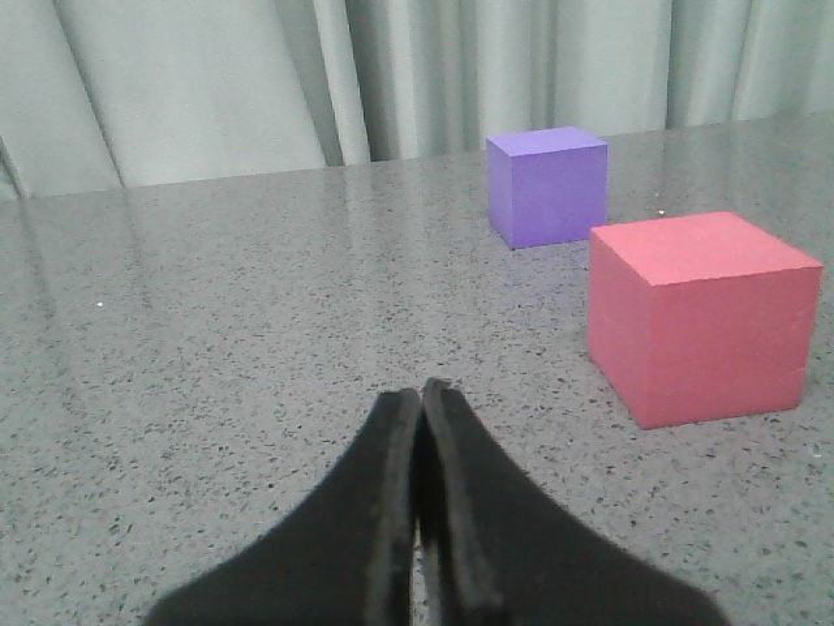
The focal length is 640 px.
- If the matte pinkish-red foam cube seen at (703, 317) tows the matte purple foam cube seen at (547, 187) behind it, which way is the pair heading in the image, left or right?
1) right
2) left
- 1) right
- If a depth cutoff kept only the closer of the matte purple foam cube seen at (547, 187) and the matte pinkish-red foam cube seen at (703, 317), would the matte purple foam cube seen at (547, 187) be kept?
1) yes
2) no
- 2) no
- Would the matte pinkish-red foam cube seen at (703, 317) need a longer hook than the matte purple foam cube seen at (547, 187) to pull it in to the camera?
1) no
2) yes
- 1) no
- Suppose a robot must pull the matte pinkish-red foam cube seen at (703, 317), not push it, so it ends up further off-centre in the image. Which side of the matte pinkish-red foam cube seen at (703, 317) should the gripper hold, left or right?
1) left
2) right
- 2) right
